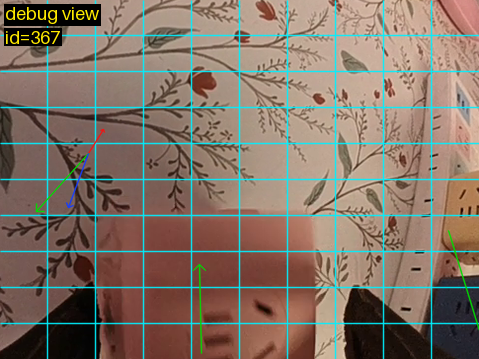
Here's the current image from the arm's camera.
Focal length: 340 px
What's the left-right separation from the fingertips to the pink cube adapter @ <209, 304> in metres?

left by 0.003m

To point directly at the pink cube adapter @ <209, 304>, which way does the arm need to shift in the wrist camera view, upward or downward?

up

